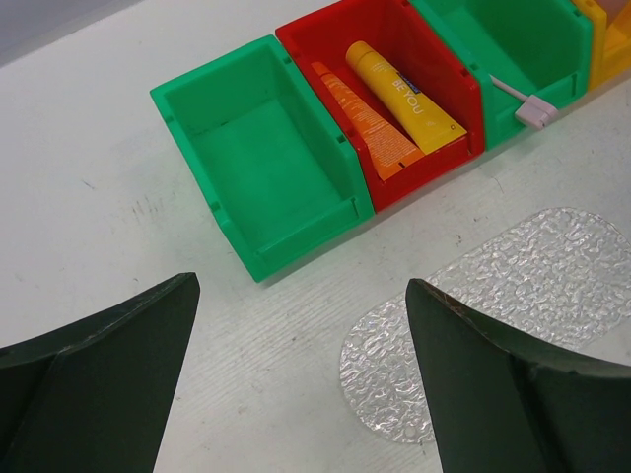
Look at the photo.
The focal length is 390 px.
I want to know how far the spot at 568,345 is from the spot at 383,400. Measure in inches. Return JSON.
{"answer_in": 6.6}
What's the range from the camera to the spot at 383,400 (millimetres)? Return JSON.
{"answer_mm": 325}
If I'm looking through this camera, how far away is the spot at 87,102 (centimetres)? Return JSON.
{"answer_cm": 41.6}
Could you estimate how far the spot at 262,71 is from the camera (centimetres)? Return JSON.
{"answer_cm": 36.1}
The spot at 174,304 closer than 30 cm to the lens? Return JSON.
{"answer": true}
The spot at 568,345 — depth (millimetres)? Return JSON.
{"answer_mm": 332}
